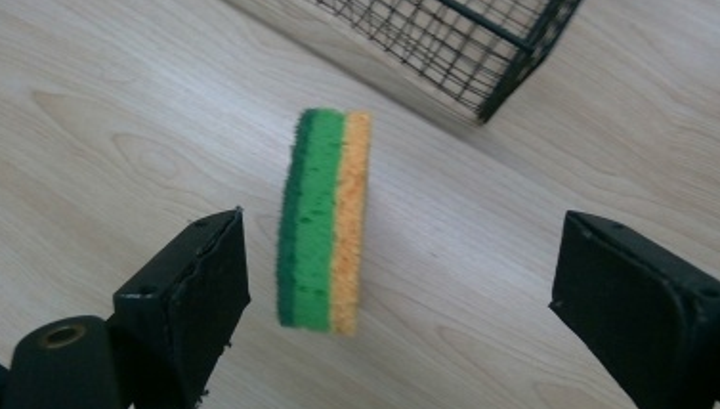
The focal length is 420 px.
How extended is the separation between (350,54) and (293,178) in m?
0.145

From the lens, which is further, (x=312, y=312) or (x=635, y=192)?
(x=635, y=192)

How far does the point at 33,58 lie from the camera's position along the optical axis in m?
0.251

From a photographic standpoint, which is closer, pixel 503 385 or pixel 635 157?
pixel 503 385

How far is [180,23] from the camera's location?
25.7 centimetres

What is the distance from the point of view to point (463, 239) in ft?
0.772

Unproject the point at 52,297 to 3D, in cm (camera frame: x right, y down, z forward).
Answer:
(-16.8, 5.1, 22.7)

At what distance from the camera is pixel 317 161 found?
13.8 centimetres

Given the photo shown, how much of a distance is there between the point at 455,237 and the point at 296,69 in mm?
138

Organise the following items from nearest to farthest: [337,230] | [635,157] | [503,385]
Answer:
[337,230] → [503,385] → [635,157]

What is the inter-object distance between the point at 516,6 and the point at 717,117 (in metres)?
0.140

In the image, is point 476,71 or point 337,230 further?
point 476,71

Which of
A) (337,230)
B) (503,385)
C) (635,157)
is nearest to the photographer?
(337,230)

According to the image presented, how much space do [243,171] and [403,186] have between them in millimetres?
93

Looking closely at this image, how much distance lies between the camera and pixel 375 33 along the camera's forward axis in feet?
0.840

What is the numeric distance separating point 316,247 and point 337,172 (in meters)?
0.025

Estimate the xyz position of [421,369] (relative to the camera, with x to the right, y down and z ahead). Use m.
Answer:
(0.033, 0.089, 0.223)

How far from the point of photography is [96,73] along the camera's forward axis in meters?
0.250

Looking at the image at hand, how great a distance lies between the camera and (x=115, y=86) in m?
0.249

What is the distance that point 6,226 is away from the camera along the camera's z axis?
0.765 feet

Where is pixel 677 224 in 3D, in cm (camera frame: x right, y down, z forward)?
(18.5, 1.2, 23.8)

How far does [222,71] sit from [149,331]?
218 millimetres

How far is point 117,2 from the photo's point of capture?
25.9 centimetres
